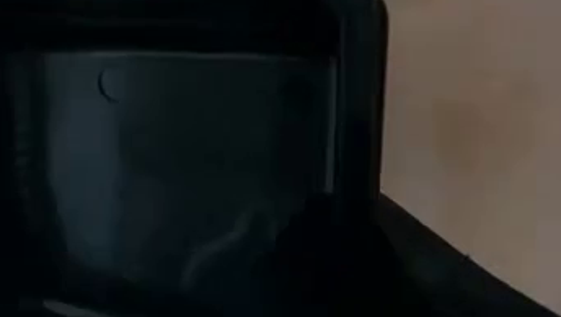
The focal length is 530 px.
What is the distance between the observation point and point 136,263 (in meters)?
0.172

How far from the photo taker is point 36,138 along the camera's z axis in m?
0.167

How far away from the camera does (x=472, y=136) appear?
0.595 feet

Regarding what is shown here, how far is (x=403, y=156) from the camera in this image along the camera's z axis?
18.7 cm

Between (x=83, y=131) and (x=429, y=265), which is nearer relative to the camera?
(x=429, y=265)

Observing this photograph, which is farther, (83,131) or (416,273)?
(83,131)

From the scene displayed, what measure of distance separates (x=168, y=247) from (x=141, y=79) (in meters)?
0.053

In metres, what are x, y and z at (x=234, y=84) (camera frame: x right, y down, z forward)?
(-0.013, -0.022, 0.154)

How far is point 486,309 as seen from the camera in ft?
0.202

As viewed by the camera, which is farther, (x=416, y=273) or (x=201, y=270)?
(x=201, y=270)

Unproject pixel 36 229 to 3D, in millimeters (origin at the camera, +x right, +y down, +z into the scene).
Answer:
(-78, 22, 173)

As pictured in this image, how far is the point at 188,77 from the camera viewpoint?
0.512 feet

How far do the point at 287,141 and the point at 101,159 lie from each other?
0.058 meters

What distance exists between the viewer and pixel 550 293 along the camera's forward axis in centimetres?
18.9

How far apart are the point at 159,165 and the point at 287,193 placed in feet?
0.132

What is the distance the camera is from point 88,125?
0.539 ft

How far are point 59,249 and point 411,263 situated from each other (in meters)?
0.134

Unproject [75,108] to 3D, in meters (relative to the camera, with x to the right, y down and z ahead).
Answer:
(-0.063, -0.015, 0.164)

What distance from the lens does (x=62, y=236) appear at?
0.566ft

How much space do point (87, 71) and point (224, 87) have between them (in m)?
0.043

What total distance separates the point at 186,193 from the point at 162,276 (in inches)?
1.16
